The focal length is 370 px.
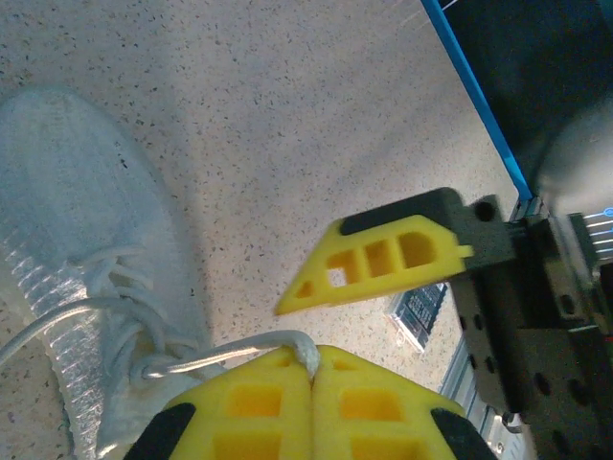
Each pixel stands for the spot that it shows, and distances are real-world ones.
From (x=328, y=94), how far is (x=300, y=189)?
11.3 centimetres

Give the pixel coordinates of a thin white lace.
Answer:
(244, 348)

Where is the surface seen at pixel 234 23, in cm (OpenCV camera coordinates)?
(-6.0, -17.0, 30.6)

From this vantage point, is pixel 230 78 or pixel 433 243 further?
pixel 230 78

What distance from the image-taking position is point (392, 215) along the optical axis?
11.8 cm

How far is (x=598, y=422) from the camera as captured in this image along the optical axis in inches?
3.82

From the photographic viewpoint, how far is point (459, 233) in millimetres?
113

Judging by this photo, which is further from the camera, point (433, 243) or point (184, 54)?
point (184, 54)

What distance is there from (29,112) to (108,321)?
0.111m

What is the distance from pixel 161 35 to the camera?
26.0 cm

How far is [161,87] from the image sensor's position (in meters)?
0.252

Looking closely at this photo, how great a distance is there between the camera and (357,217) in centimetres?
12.2

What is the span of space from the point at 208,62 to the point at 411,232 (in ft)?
0.770

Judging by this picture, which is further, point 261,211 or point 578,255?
point 261,211

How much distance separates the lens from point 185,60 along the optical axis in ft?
0.880

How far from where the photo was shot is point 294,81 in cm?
33.6

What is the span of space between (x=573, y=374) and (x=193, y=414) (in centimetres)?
10.2

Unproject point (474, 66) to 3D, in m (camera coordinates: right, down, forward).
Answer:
(0.283, -0.274, 0.621)

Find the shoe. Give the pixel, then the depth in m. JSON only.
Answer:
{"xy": [81, 241], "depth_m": 0.169}
